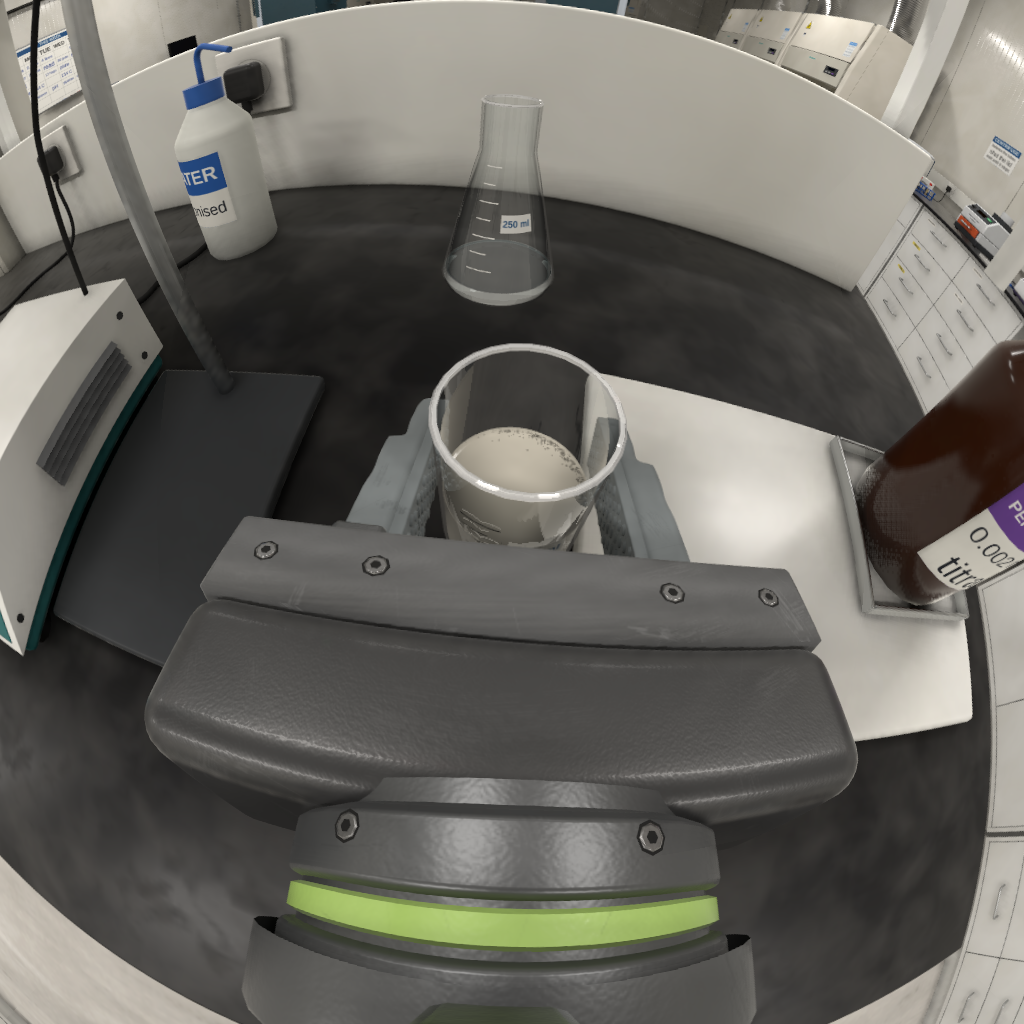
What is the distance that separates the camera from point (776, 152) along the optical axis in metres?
0.281

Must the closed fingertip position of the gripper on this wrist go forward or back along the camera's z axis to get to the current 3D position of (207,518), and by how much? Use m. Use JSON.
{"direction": "forward", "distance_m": 0.034}

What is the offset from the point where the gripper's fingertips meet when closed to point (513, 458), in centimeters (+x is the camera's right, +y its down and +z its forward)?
(-0.3, 1.0, -0.4)

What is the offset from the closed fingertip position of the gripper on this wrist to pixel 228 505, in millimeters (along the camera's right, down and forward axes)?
(-148, 26, 39)

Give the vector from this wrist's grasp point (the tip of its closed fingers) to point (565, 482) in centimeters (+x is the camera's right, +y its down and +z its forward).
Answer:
(1.5, 1.9, -0.6)

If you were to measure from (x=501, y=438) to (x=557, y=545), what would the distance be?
47 mm

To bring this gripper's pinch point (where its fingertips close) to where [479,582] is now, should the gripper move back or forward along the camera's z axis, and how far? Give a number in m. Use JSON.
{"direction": "back", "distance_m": 0.090}

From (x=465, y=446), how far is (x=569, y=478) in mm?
38

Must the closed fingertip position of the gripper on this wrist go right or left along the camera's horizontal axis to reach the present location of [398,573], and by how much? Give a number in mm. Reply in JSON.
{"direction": "left", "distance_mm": 22}

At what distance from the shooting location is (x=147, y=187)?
1.129ft

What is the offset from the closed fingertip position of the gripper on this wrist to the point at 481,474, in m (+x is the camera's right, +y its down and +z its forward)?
(-0.013, 0.017, -0.009)

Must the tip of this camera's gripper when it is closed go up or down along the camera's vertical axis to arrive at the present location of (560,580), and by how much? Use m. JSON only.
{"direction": "down", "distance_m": 0.040}

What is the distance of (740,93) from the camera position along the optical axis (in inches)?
9.46

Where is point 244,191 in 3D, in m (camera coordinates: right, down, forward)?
(-0.227, -0.272, 0.267)

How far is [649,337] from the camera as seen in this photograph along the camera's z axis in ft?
0.963

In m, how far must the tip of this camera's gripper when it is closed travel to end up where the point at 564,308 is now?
0.183

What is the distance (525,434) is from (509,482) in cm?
2.2

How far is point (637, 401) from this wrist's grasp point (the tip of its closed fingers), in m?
0.113

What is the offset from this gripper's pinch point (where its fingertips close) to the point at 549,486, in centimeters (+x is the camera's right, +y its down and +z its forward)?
(1.0, 2.0, -0.8)

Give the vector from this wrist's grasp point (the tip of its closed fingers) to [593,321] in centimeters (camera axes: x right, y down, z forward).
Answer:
(5.4, -10.5, 13.4)
